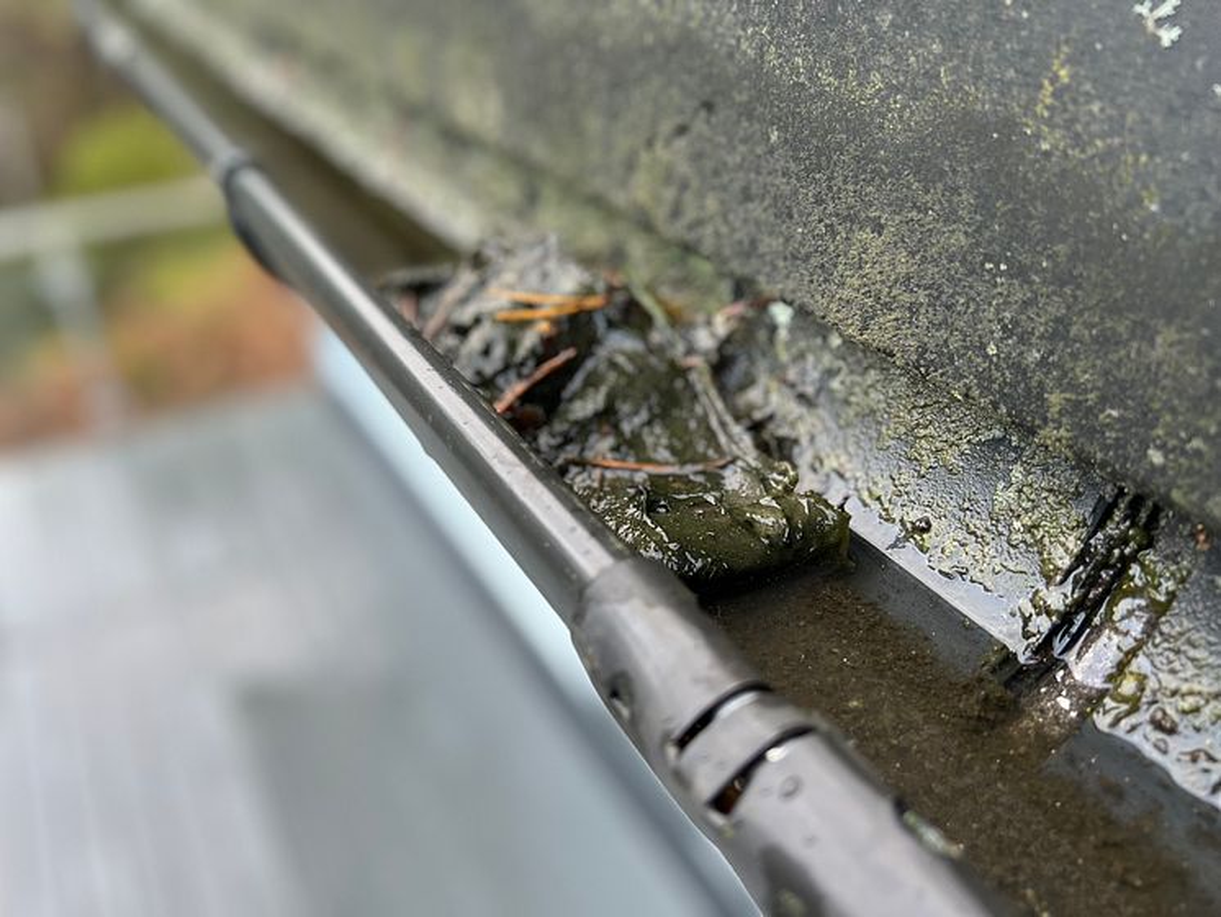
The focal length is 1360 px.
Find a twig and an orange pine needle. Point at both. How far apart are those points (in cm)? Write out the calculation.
Twig: at (648, 465), depth: about 37.8 cm
Orange pine needle: at (550, 298), depth: about 42.4 cm
Difference across the image: about 6.0 cm
Depth difference = 42.4 - 37.8 = 4.6 cm
Distance = sqrt(difference across the image^2 + depth difference^2) = sqrt(6.0^2 + 4.6^2) = 7.6 cm
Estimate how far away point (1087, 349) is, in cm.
30.9
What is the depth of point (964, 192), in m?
0.326
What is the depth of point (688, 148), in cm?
41.7
